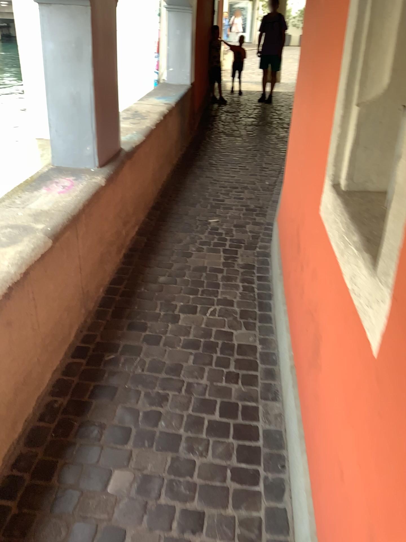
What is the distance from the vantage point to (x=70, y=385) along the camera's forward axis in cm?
195

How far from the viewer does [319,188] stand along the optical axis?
68.8 inches

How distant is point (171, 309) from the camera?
2.47 m

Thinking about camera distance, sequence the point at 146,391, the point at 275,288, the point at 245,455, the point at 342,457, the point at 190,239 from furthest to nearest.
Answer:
the point at 190,239, the point at 275,288, the point at 146,391, the point at 245,455, the point at 342,457

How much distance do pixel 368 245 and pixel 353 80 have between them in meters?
0.55

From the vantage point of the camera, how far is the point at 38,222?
77.2 inches

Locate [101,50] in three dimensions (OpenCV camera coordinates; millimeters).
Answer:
(-549, -1168, 2467)

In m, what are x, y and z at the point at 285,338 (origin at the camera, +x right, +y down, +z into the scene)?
(0.37, 0.33, 2.02)

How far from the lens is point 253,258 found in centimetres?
299

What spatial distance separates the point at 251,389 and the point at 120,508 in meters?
0.73

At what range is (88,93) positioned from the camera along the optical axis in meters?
2.43

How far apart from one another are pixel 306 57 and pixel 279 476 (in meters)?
1.79

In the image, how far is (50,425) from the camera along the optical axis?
1.76 m

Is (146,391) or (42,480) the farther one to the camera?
(146,391)

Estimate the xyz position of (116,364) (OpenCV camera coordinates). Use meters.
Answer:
(-0.39, 0.45, 2.08)

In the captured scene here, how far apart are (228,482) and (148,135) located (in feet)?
8.71

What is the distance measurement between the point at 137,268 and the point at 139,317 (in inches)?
20.0

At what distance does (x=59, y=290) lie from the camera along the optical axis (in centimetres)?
197

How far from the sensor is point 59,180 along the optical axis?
243cm

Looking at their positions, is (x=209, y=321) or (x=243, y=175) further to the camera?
(x=243, y=175)

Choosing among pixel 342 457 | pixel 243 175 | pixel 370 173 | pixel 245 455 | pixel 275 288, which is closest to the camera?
pixel 342 457

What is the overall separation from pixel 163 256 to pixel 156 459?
5.07ft

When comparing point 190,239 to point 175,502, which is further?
point 190,239
